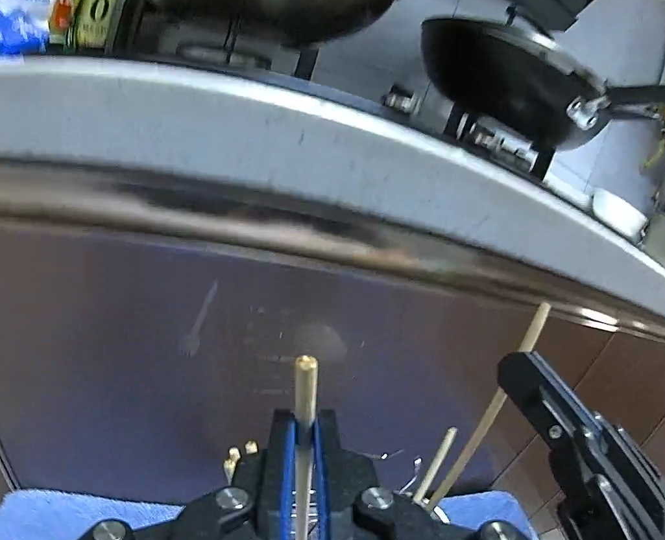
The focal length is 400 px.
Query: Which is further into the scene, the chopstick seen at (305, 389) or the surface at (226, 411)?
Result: surface at (226, 411)
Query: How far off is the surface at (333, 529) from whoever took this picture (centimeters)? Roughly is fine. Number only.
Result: 7
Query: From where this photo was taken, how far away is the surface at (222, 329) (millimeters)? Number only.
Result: 220
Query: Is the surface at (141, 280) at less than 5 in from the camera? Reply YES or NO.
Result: NO
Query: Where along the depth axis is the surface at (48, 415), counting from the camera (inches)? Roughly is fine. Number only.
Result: 9
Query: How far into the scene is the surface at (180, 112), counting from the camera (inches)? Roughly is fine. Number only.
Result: 6
